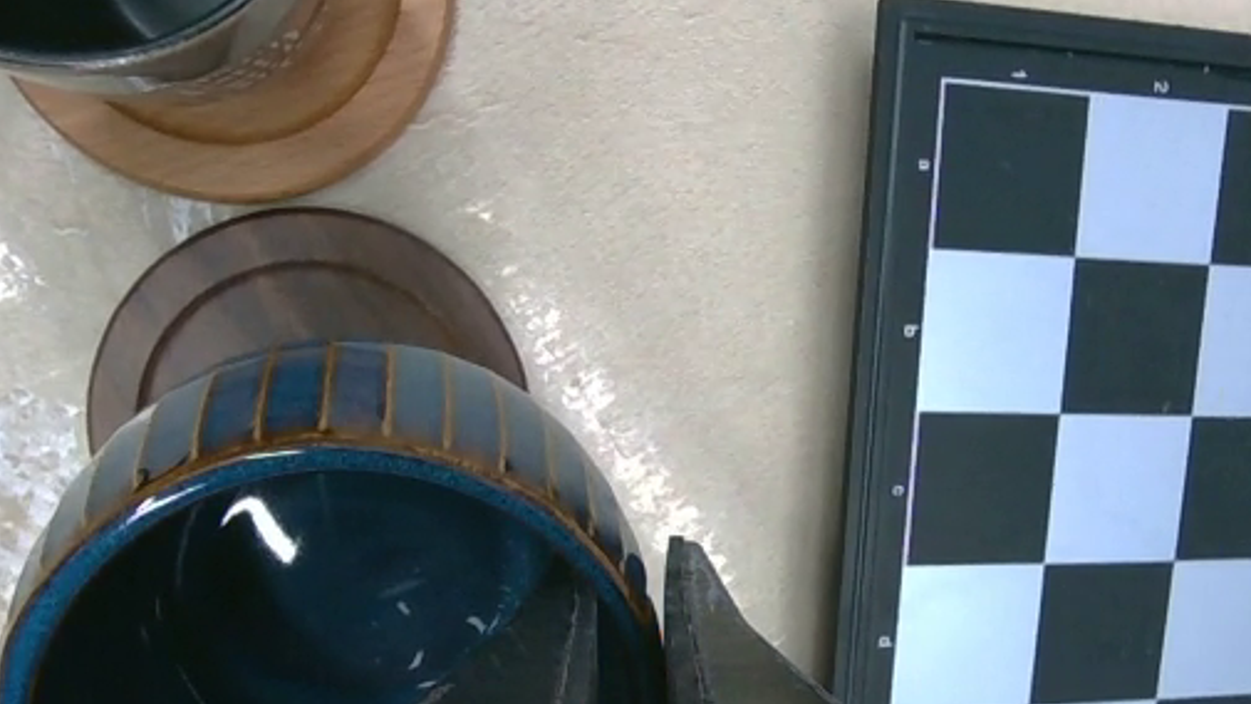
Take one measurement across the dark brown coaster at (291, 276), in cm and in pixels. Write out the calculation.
Physical size ≈ 7.5 cm
Edge pixels: (101, 342), (476, 287)
Size in the image = √((476 − 101)² + (342 − 287)²) = 379 px
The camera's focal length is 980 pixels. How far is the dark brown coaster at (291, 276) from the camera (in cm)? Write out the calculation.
Depth = focal length × physical size / size in the image = 980 × 7.5 / 379 = 19.4 cm
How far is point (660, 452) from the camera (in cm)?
22.7
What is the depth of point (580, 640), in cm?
10.1
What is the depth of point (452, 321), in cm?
20.7
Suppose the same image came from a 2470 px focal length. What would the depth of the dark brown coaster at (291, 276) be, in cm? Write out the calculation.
Depth = focal length × physical size / size in the image = 2470 × 7.5 / 379 = 48.9 cm
